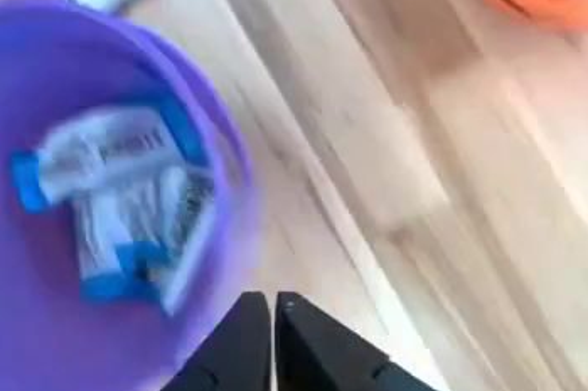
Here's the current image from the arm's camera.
[request] Are my finger tips less than 0.08 m off from the purple cup?
A: Yes
B: No
[reply] B
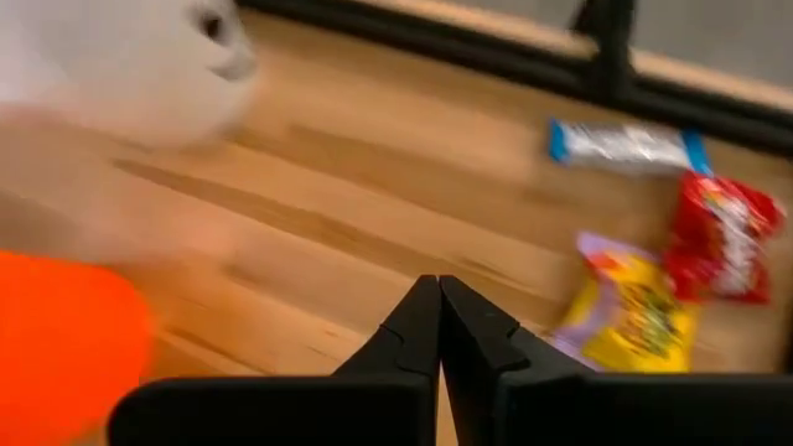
[request] Are my finger tips less than 0.3 m off from the blue-white packet?
A: No
B: Yes
[reply] B
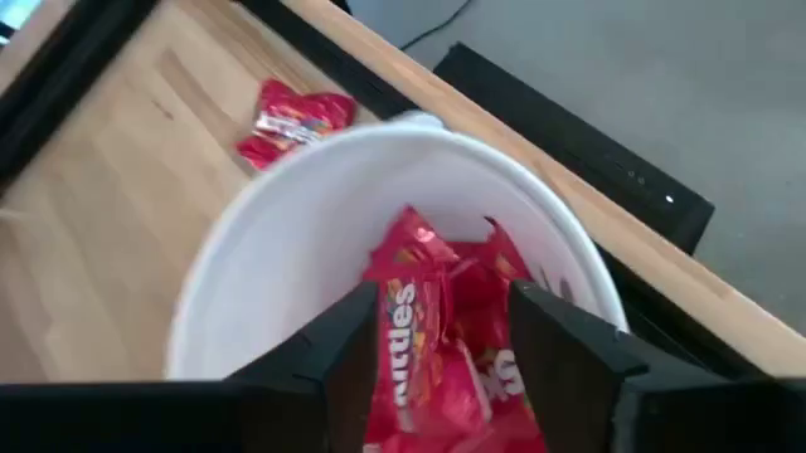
[request] Are my finger tips less than 0.12 m off from the red candy near (297, 118)?
A: No
B: Yes
[reply] A
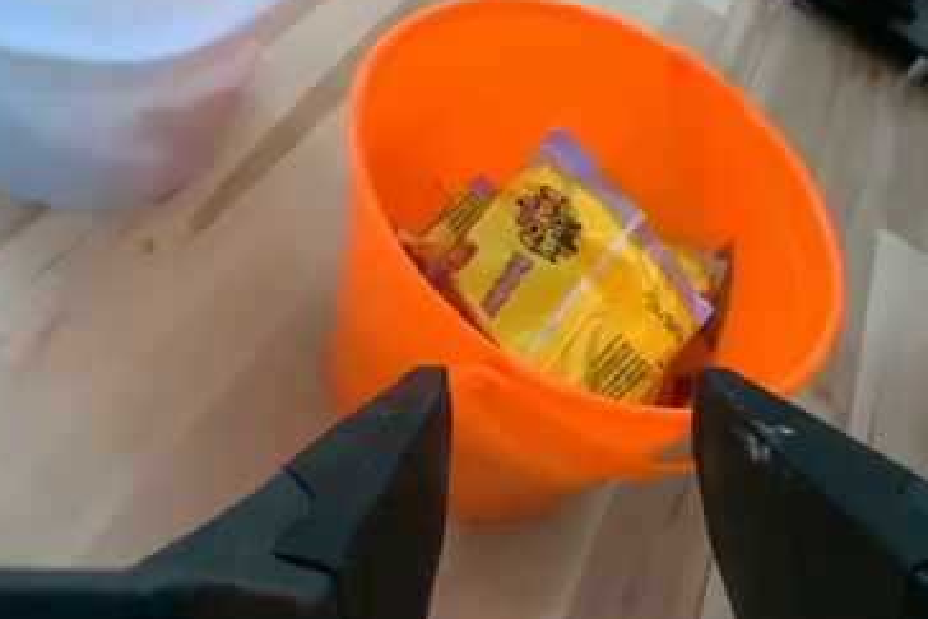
[request] Are my finger tips less than 0.4 m off from the orange cup?
A: Yes
B: No
[reply] A
